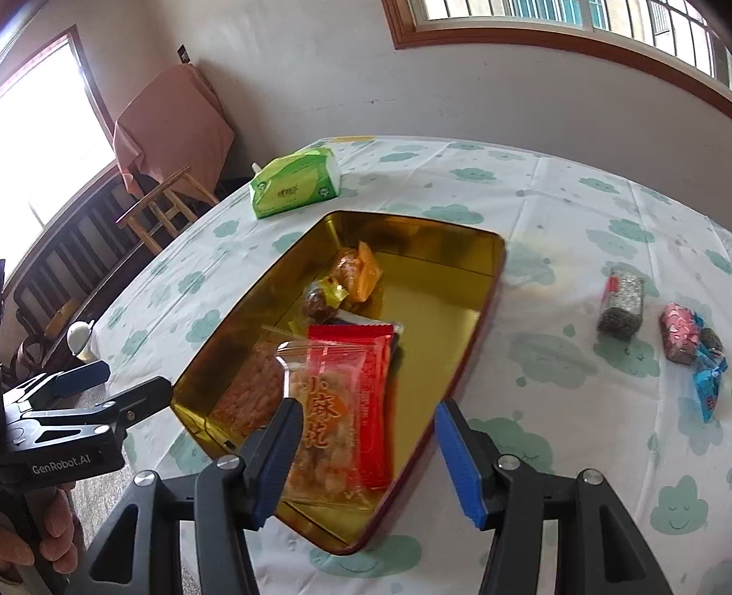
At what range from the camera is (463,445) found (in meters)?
0.082

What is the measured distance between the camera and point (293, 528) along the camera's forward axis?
0.105 metres

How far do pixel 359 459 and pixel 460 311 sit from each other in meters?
0.147

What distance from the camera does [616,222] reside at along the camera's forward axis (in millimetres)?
268

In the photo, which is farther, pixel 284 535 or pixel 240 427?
pixel 240 427

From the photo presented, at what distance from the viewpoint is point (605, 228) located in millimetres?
263

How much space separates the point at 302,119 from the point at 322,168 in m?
1.454

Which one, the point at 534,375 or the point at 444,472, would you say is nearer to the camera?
the point at 444,472

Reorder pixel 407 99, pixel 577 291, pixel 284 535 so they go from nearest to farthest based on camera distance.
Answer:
pixel 284 535 → pixel 577 291 → pixel 407 99

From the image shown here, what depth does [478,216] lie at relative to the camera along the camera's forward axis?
0.321 metres

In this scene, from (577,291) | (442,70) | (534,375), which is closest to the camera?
(534,375)

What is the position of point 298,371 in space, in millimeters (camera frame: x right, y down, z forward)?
(-40, 43, 170)

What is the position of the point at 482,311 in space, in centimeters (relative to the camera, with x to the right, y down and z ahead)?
(6.9, 0.8, 16.9)

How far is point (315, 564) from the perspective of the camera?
0.415 feet

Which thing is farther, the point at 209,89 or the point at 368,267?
the point at 209,89

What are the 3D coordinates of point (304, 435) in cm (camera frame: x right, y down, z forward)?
(-3.2, 7.1, 14.1)

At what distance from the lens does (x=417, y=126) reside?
116.6 centimetres

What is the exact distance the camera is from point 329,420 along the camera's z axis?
148mm

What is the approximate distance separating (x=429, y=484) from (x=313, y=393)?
0.293 ft

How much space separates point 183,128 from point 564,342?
240.6 centimetres

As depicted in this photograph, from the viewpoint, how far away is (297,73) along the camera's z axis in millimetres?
1284

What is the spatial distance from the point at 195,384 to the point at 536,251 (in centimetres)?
33.0

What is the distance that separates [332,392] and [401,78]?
4.399 ft
